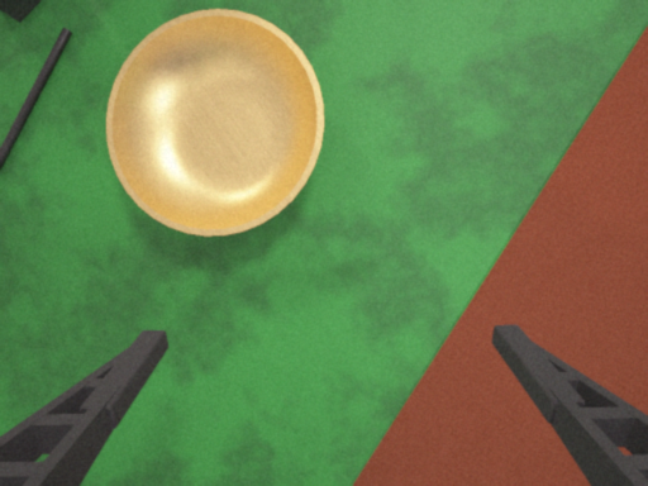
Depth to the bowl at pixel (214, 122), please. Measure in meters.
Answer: 0.195 metres
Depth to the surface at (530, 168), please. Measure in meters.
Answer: 0.182 metres
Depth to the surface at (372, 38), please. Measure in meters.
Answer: 0.190 metres
